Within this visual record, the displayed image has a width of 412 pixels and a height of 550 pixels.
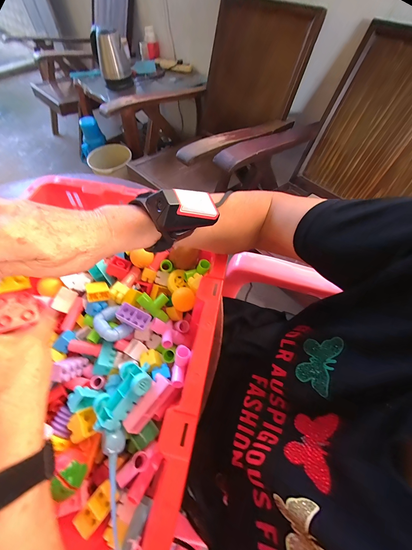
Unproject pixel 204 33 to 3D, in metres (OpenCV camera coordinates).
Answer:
(-0.007, -1.000, 0.958)

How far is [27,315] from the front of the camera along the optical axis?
7.96 inches

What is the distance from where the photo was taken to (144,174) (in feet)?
3.312

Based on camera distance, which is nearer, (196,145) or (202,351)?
(202,351)

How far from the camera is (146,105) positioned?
93.9cm

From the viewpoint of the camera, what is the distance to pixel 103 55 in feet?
3.329

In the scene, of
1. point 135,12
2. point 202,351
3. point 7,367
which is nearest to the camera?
point 7,367

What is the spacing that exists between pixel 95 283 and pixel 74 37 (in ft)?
7.065

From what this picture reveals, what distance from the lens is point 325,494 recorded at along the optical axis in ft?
0.582

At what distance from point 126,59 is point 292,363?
1.425 m

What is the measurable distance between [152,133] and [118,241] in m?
1.043

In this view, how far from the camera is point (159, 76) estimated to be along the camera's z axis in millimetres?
1191

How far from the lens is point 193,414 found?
0.229m

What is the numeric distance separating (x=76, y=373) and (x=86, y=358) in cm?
2.2

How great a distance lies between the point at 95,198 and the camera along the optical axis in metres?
0.396

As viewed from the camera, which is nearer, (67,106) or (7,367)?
(7,367)

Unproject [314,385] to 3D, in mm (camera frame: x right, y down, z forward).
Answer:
(99, 101, 221)

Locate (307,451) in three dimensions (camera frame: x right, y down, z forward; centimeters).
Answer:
(8.7, 15.1, 20.9)

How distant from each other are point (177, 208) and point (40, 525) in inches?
9.51

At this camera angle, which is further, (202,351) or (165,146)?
(165,146)

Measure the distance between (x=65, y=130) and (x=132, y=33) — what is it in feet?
2.396

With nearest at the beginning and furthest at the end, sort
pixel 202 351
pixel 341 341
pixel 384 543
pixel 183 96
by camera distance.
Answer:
1. pixel 384 543
2. pixel 341 341
3. pixel 202 351
4. pixel 183 96

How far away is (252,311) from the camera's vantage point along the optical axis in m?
0.497
